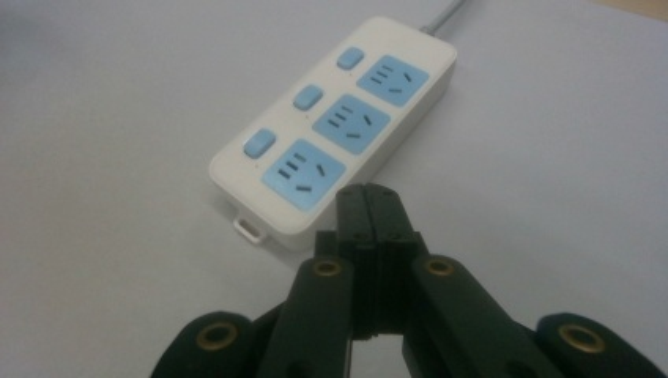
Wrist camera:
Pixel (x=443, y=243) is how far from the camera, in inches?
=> About 7.6 in.
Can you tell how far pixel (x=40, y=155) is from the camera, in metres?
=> About 0.237 m.
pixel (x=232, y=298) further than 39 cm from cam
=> No.
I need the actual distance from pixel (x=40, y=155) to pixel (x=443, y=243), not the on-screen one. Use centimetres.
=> About 27.6 cm.
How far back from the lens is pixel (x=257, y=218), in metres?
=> About 0.178 m.
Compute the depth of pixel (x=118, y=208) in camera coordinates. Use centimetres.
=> About 21.3 cm.
